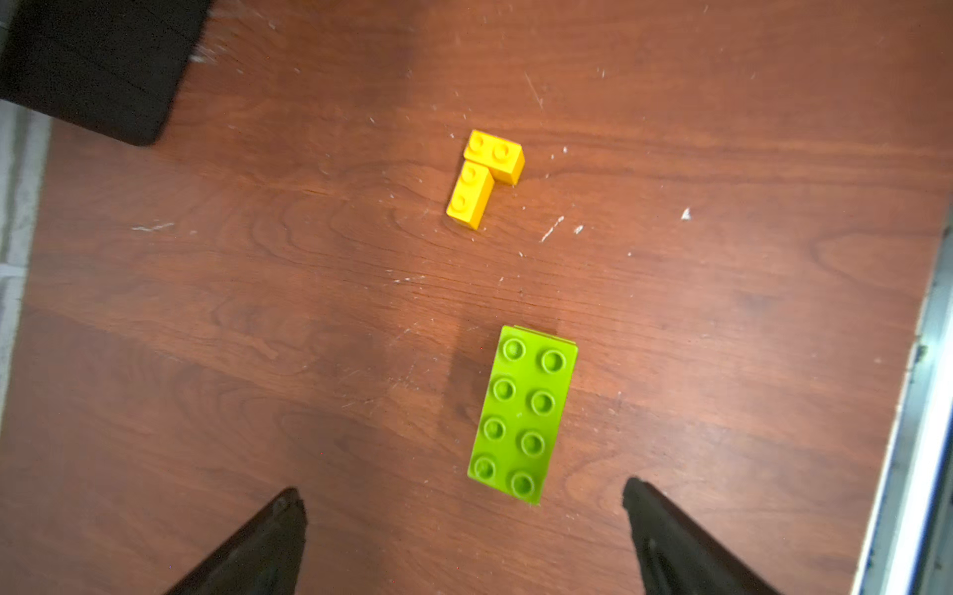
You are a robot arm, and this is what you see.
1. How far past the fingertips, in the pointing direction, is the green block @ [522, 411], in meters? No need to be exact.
0.04 meters
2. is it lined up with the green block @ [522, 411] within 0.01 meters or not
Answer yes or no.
no
